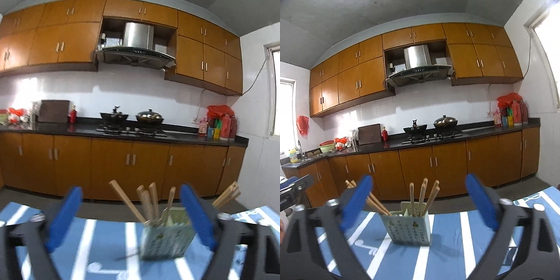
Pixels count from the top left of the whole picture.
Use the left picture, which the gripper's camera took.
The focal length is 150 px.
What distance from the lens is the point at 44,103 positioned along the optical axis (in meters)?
1.654

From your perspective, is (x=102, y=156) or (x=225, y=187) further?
(x=225, y=187)

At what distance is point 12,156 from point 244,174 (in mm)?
2869

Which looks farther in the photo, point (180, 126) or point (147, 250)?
point (180, 126)

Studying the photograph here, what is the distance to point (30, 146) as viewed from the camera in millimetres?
1240

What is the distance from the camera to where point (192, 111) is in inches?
82.36

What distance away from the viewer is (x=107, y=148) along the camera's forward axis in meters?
1.399

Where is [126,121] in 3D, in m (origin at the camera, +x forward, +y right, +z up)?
(1.917, -0.164, 0.225)

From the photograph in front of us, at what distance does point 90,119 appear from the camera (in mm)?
1842

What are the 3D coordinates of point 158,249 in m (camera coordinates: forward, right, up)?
(0.306, 0.050, -0.268)

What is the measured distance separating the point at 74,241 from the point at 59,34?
188.4 centimetres

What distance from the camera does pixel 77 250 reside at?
30.5cm

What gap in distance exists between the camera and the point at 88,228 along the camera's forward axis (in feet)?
1.317

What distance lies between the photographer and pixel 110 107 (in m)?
1.881

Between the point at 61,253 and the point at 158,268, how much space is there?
0.256 m

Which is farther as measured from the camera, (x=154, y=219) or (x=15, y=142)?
(x=15, y=142)

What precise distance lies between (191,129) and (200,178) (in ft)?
2.489
